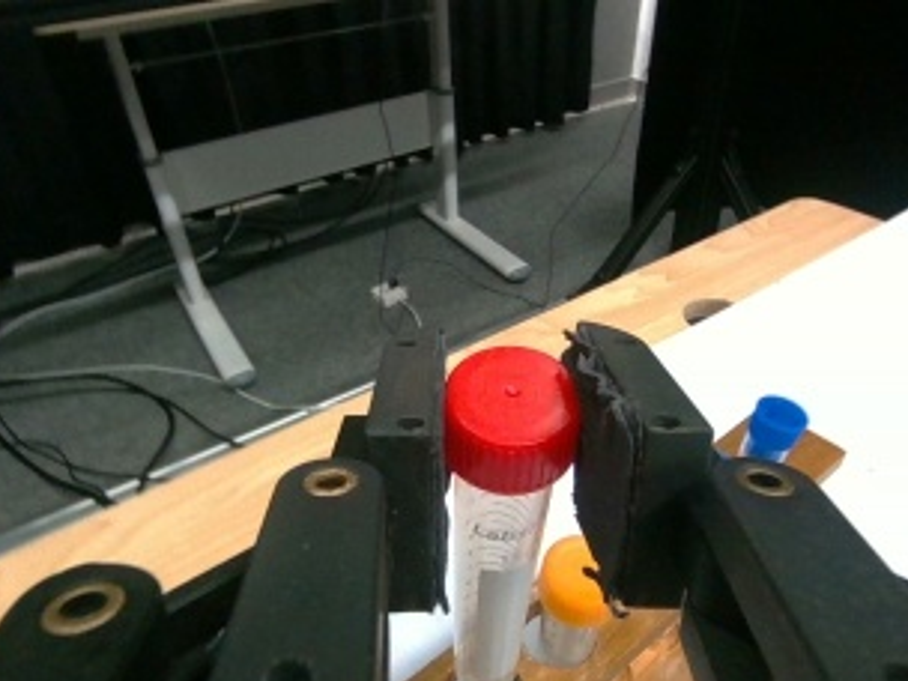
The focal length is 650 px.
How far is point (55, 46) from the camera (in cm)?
162.1
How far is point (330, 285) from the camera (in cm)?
172.7
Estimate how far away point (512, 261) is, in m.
1.687
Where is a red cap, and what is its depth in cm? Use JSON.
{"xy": [512, 428], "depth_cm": 8.9}
